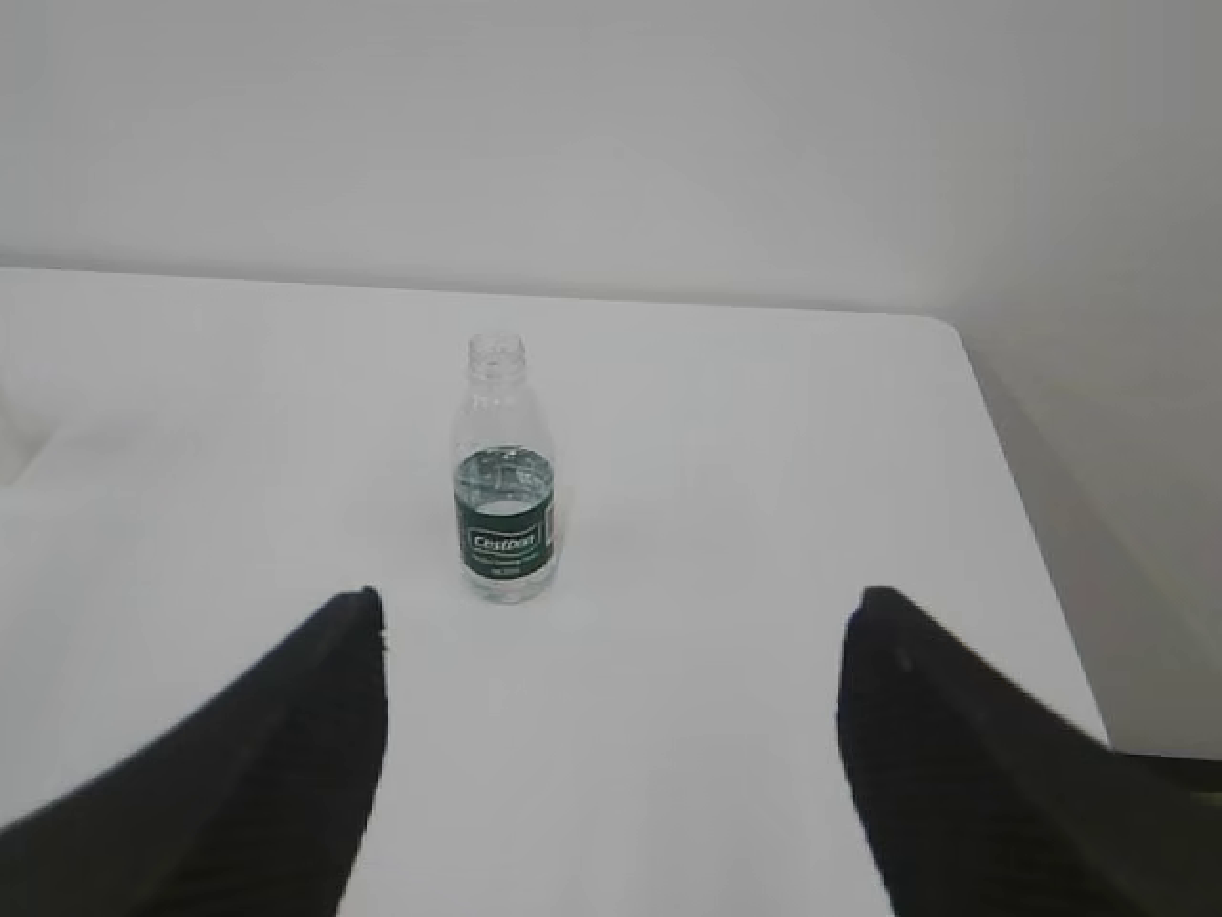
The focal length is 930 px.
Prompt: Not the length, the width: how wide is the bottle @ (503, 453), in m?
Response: ~0.055 meters

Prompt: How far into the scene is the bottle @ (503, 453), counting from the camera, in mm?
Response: ~510 millimeters

